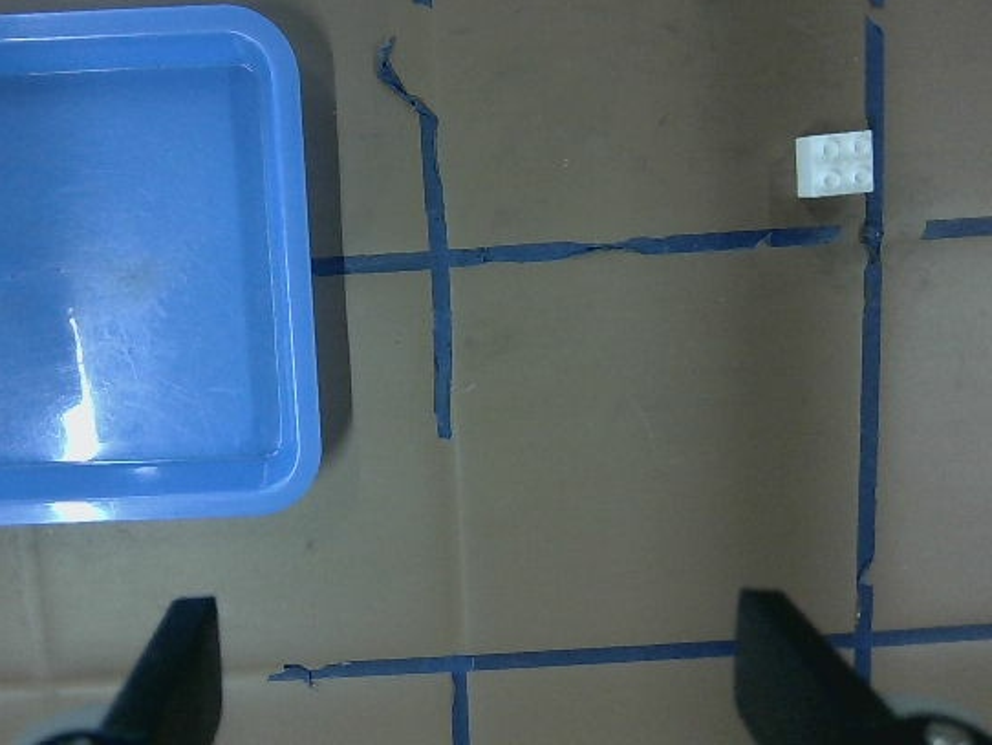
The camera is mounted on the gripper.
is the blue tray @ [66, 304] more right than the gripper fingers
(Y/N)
N

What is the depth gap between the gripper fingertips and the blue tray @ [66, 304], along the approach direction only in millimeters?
around 313mm

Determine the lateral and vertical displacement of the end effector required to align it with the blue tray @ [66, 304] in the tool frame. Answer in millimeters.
left: 203mm, then up: 30mm

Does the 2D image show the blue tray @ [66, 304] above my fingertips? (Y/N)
Y

